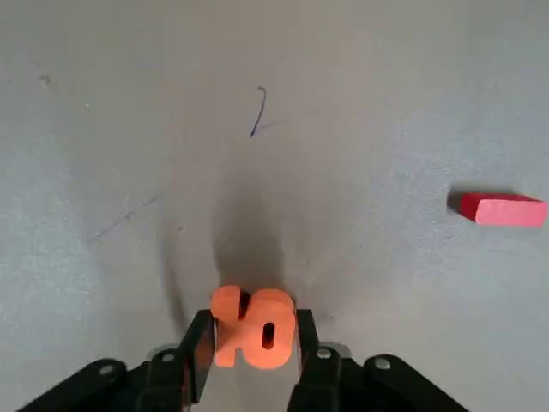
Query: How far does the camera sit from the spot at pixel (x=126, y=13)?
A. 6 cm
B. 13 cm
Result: B
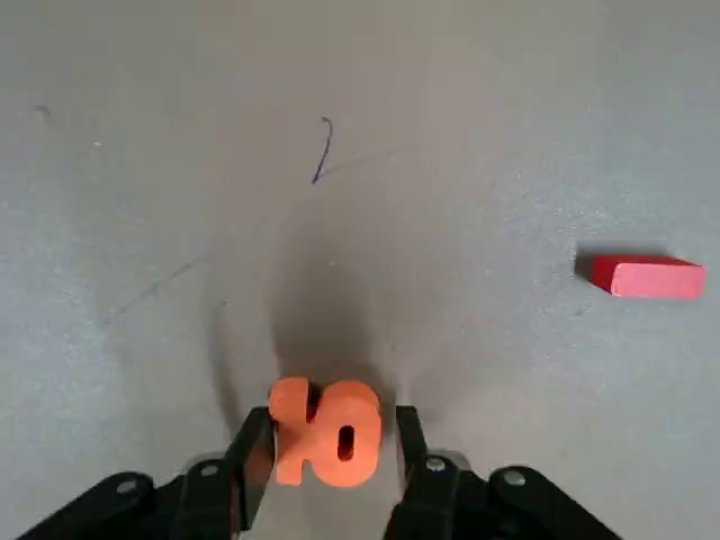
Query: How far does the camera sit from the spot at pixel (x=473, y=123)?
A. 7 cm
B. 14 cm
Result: B
